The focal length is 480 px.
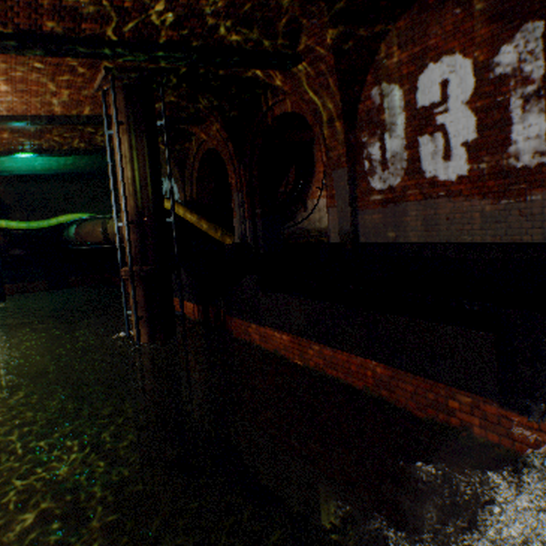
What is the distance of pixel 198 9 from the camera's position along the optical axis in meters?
7.19

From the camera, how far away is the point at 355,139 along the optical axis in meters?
9.90

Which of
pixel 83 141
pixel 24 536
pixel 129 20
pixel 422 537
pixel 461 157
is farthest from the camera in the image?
pixel 83 141

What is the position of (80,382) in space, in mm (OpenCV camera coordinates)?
(-8644, 4826, 20590)

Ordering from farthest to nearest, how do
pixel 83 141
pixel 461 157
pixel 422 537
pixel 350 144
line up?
pixel 83 141 → pixel 350 144 → pixel 461 157 → pixel 422 537

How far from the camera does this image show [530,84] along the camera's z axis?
6.78 meters

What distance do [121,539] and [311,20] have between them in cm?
1092

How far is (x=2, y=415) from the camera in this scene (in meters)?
17.9

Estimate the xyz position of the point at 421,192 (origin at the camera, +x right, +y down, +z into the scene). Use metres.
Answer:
(2.52, -1.42, 8.62)

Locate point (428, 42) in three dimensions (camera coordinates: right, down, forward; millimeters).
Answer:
(2502, -3796, 8075)

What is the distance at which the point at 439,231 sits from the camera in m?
8.40

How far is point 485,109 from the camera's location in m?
7.38

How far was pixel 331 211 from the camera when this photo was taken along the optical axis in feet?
35.2

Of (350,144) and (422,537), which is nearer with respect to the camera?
(422,537)

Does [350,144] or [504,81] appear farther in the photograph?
[350,144]

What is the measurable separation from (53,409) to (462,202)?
1690 centimetres

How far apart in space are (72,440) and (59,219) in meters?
11.4

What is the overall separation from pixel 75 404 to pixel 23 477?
514 centimetres

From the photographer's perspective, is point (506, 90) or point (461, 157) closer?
point (506, 90)

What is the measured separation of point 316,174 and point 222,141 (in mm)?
8113

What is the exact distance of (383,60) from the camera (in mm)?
8955

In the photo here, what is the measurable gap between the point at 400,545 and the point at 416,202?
536 centimetres

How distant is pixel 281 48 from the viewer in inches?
348
